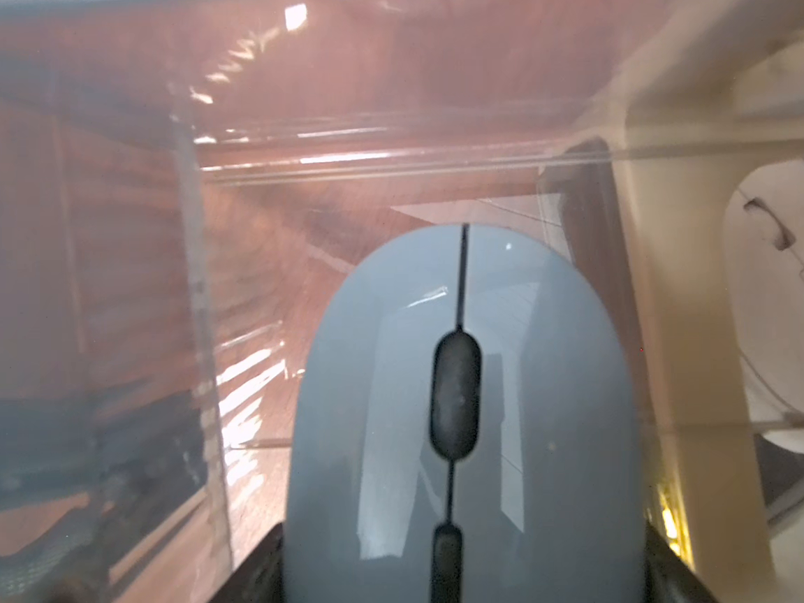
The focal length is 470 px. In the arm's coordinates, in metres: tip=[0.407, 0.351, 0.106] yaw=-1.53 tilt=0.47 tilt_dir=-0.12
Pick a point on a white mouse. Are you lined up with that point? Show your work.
White mouse: pixel (466, 546)
Spot straight below the gripper: (473, 553)
Gap right in the image: about -0.004 m
Gap up in the image: about 0.012 m
Image right, in the arm's axes = (cos(yaw), sin(yaw)) = (cos(-1.53), sin(-1.53)) = (0.041, -0.999)
Image up, in the arm's axes = (-sin(yaw), cos(yaw)) = (0.999, 0.041)
Move = gap right * image right + gap up * image up = -0.004 * (0.041, -0.999) + 0.012 * (0.999, 0.041) = (0.012, 0.004) m
Target = tip + move = (0.407, 0.351) + (0.012, 0.004) = (0.419, 0.355) m
Length of the move = sqrt(0.012^2 + 0.004^2) = 0.013 m
Lined up (within 0.02 m)? 0.013 < 0.02, so yes
